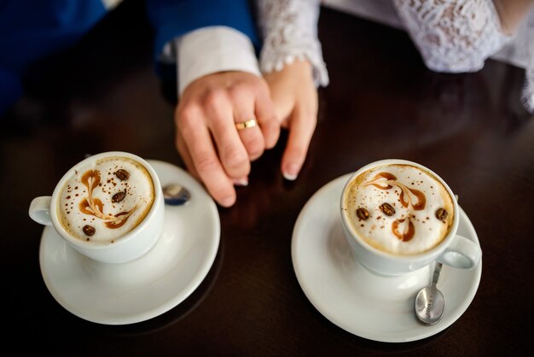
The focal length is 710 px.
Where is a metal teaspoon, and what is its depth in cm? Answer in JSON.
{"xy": [431, 301], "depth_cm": 56.4}
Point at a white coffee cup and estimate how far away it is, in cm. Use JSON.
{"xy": [410, 261], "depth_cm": 52.7}
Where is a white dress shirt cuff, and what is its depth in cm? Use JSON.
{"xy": [213, 54], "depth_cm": 72.6}
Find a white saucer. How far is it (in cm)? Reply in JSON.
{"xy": [348, 285], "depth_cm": 58.1}
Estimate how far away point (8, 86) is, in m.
0.744
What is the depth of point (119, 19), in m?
0.816
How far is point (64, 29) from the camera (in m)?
0.758
